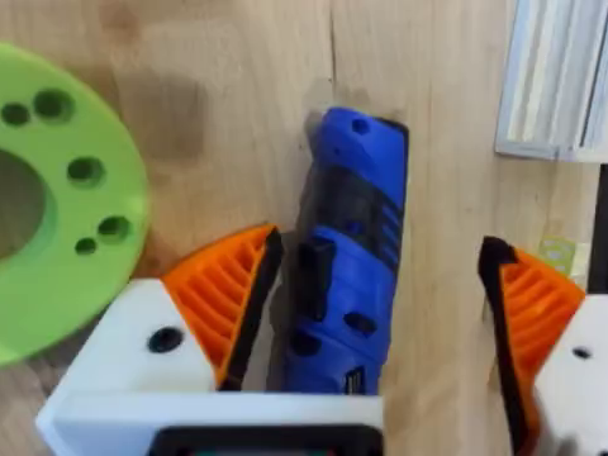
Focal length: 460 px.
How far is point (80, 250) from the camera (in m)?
0.138
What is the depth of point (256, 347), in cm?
21.2
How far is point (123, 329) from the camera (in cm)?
14.7
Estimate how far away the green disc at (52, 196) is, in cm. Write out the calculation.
True size ≈ 7.7 cm
Opposite edges: (52, 66), (52, 342)
Size in pixels = 342 - 66 = 276 px
Distance = focal length × true size / size in pixels = 460 × 7.7 / 276 = 12.8 cm
